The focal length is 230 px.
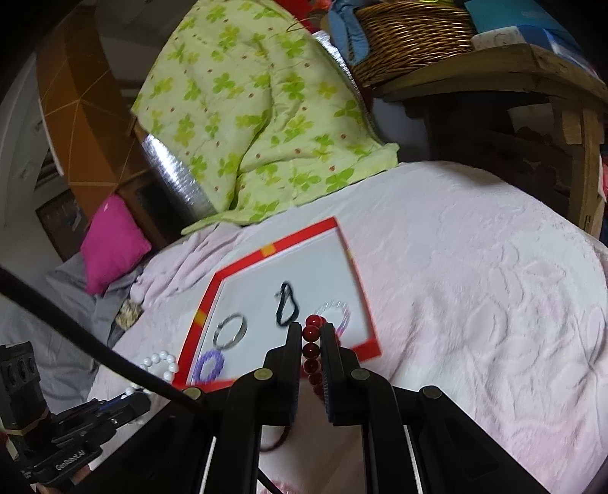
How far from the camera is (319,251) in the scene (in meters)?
0.383

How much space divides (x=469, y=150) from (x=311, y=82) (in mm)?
657

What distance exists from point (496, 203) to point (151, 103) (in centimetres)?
129.2

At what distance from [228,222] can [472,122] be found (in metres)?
0.940

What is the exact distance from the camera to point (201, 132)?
0.781m

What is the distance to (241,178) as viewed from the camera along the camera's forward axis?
860 mm

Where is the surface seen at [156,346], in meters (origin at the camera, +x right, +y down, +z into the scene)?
(-0.321, 0.166, 0.398)

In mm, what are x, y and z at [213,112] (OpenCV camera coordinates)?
(-373, -615, 717)

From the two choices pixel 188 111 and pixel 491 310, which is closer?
pixel 491 310

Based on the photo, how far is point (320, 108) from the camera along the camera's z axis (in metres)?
0.730

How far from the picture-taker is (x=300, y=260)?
0.386 meters

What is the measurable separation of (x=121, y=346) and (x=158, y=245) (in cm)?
53.7

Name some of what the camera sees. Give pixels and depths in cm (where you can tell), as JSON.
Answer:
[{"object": "silver bangle", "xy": [229, 331]}, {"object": "black cord", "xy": [285, 304]}, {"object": "white bead bracelet", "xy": [162, 366]}, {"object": "red-rimmed tray", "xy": [296, 237], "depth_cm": 42.1}, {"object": "magenta pillow", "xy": [112, 243], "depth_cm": 69.6}, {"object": "purple bracelet", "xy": [209, 365]}]

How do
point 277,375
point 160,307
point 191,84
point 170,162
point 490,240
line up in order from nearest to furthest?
point 277,375
point 490,240
point 160,307
point 191,84
point 170,162

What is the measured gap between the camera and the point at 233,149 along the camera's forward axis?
2.567ft

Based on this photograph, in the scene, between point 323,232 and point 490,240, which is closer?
point 490,240

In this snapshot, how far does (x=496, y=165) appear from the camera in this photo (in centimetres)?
52.5

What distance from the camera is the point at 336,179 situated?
0.630 meters
